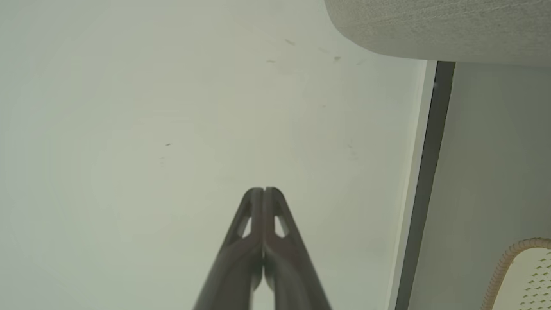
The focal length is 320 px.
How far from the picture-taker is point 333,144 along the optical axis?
0.686 meters

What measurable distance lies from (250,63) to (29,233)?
59.8 centimetres

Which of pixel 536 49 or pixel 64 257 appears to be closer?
pixel 536 49

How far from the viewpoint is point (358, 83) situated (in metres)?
0.649

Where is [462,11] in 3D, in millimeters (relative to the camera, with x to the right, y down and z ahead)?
(123, -95, 215)

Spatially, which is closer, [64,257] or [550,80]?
[550,80]

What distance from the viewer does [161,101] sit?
0.613 metres

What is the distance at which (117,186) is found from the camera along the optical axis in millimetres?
654

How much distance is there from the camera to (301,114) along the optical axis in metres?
0.656

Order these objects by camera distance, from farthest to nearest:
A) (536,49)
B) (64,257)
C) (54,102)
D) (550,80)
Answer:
(64,257) → (54,102) → (550,80) → (536,49)

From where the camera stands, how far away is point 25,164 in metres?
0.609

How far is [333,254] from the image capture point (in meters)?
0.785

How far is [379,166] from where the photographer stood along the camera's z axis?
2.356 ft

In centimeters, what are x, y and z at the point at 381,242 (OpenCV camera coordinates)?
(27.2, 22.5, 79.3)

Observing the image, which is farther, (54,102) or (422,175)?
(422,175)

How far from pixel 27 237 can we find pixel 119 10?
20.35 inches

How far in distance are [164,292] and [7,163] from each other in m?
0.443

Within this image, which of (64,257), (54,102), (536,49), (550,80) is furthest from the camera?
(64,257)

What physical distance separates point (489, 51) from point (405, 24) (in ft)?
0.250

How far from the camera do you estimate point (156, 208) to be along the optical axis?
26.87 inches

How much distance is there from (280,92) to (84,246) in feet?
1.816

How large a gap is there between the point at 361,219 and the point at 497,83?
393 mm

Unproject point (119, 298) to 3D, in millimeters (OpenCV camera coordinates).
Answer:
(-393, 357, 744)
